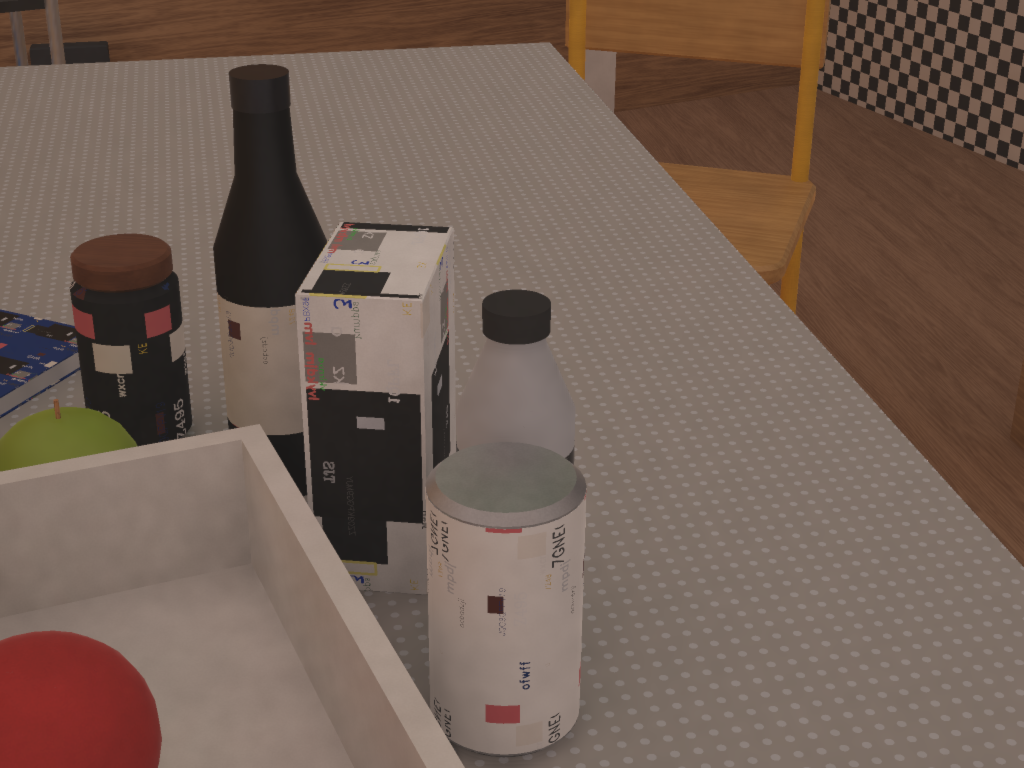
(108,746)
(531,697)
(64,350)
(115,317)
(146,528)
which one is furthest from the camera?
(64,350)

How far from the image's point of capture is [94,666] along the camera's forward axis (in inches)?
21.35

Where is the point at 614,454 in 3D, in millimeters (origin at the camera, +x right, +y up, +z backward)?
(60, -41, -901)

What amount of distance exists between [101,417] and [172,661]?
0.15 metres

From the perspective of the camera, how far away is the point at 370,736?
0.61m

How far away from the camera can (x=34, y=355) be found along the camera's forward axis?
984mm

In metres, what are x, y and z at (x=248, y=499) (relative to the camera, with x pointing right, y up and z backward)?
(-0.131, -0.057, -0.768)

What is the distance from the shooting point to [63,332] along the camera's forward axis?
1.01 meters

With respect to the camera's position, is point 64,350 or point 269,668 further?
point 64,350

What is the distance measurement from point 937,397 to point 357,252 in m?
2.26

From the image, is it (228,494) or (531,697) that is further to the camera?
(228,494)

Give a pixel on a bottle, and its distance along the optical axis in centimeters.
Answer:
[264,265], 79.2 centimeters

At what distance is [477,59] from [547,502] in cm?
115.1

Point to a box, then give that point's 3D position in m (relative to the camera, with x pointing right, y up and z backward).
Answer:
(378, 393), at (-0.062, -0.004, -0.723)

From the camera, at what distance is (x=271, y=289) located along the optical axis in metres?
0.80

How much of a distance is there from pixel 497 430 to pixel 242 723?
6.69 inches

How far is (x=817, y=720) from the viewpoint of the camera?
686mm

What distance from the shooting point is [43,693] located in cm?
52.6

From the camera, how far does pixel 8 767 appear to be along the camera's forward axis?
517mm
